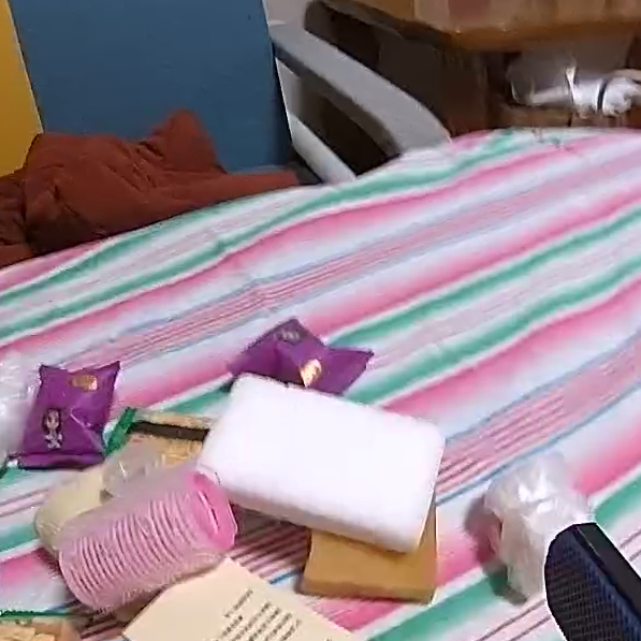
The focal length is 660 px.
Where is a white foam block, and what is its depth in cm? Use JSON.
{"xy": [310, 459], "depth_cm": 26.7}
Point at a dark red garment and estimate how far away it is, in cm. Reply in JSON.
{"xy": [71, 192], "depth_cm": 54.4}
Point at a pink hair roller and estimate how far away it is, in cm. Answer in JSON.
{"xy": [166, 526], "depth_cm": 22.6}
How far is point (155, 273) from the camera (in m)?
0.481
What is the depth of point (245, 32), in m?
0.944
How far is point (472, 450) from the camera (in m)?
0.323
